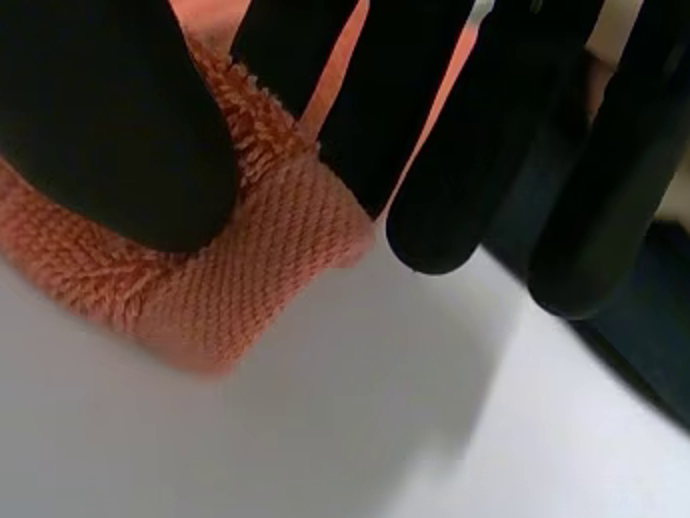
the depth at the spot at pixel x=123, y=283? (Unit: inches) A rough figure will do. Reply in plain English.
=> The distance from the camera to the spot at pixel x=123, y=283 is 5 inches.
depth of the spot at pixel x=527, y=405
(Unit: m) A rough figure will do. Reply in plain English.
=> The camera is separated from the spot at pixel x=527, y=405 by 0.17 meters.
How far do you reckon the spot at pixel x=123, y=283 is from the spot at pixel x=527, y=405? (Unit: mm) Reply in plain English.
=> The spot at pixel x=527, y=405 lies at a distance from the spot at pixel x=123, y=283 of about 97 millimeters.
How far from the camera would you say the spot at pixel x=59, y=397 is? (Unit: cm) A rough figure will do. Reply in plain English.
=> The spot at pixel x=59, y=397 lies at roughly 12 centimeters from the camera.
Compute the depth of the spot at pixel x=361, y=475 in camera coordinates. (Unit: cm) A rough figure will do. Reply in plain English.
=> The depth of the spot at pixel x=361, y=475 is 14 centimeters.
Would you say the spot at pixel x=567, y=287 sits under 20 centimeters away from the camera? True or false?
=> True.
